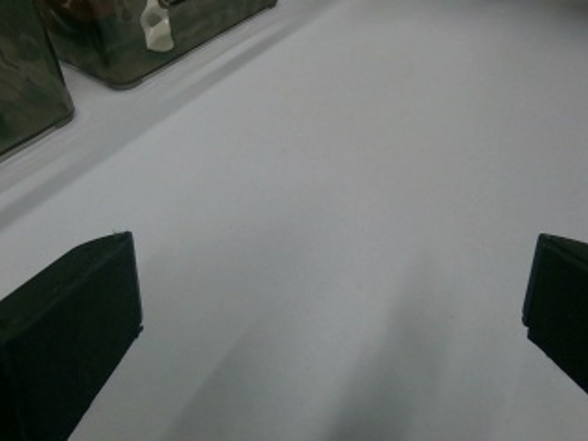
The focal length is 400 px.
Compute the norm of the vector from the spot at (57, 21) to the spot at (419, 269).
1) 43.7 centimetres
2) 20.5 centimetres
2

Compute the norm of the vector from the spot at (54, 124) to the spot at (476, 168).
1) 20.2 centimetres
2) 10.6 centimetres
3) 5.6 centimetres
1

Compute the norm of the vector from the spot at (13, 74) to the spot at (193, 351).
1) 13.1 centimetres
2) 53.5 centimetres
3) 26.5 centimetres
1

